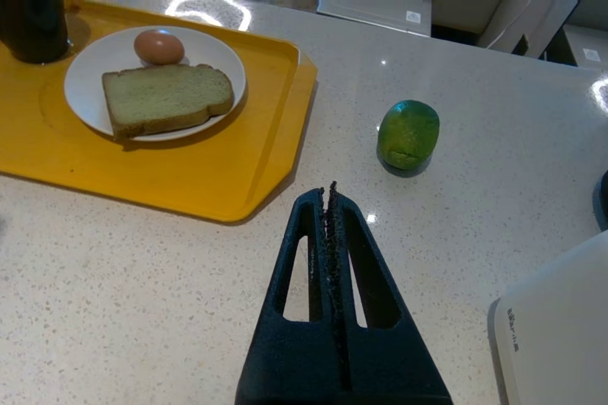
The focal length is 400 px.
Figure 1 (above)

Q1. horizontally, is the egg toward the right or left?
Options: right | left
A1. left

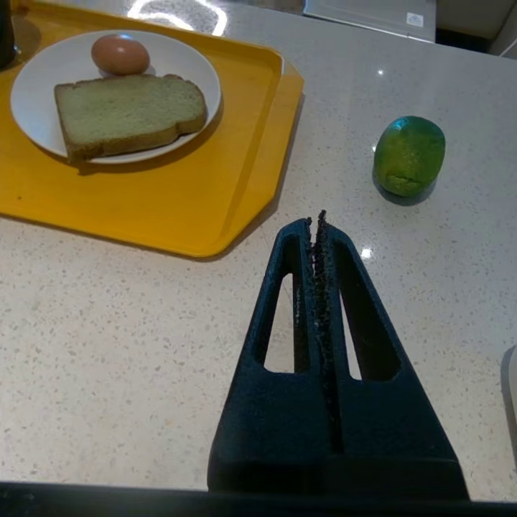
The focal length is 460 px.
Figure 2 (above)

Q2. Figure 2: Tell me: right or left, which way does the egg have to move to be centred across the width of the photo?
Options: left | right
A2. right

